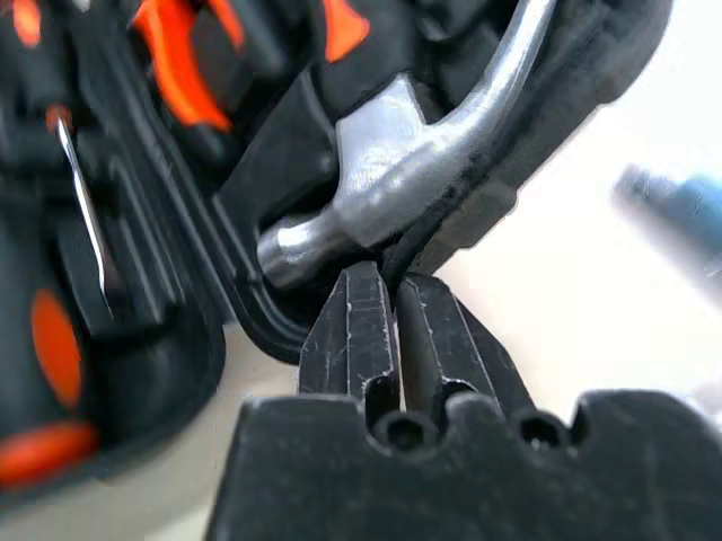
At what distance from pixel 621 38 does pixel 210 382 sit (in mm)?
141

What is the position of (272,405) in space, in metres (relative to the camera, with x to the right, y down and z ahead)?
(-0.011, 0.018, 0.060)

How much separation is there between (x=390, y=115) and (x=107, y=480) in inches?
4.95

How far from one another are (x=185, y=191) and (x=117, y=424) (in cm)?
8.7

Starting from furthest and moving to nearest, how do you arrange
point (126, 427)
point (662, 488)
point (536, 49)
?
point (126, 427)
point (536, 49)
point (662, 488)

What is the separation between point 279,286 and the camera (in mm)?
148

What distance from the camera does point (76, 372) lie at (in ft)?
0.403

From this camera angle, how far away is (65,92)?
186mm

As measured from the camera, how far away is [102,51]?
7.84 inches

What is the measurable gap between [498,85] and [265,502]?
95 mm

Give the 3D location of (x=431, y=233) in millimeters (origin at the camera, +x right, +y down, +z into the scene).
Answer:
(18, -9, 109)

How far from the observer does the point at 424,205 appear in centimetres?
10.9

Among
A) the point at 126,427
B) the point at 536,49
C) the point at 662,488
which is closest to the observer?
the point at 662,488

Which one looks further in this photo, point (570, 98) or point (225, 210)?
point (225, 210)

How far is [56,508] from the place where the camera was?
0.116m

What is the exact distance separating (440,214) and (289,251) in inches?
2.08

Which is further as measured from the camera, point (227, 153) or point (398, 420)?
point (227, 153)

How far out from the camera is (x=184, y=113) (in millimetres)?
169

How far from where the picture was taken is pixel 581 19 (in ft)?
0.316

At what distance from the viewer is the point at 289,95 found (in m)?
0.133

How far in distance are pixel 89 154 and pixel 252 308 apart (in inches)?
3.74

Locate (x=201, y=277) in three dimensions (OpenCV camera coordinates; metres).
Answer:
(-0.056, 0.003, 0.159)

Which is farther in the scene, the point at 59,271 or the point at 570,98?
the point at 59,271
